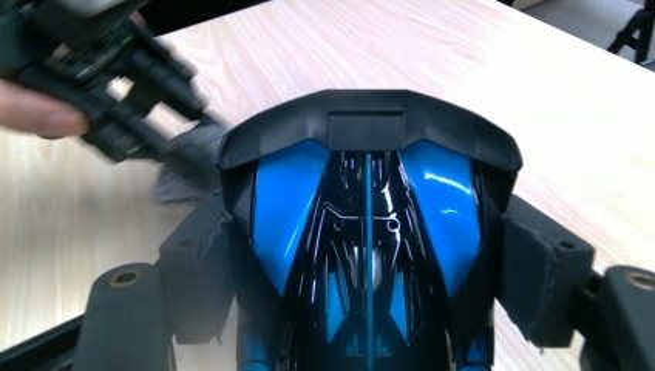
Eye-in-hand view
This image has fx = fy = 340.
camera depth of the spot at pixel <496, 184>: 3.0 inches
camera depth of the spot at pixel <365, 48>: 14.9 inches
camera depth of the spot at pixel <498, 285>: 3.1 inches
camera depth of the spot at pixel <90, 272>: 9.2 inches
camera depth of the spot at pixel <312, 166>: 3.0 inches
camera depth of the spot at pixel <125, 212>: 10.4 inches
